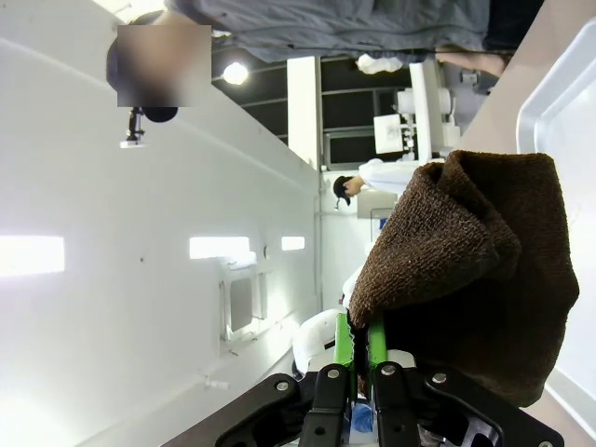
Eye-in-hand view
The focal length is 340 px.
camera-to-dark brown cloth at <466, 270> distance (meters) = 0.11
the spot at pixel <80, 411> depth value (meters) = 1.38
more remote of the spot at pixel <475, 409> and the spot at pixel <72, 177> = spot at pixel <72, 177>
measured distance the dark brown cloth at <466, 270> to the spot at pixel <171, 223> (meters) = 2.45
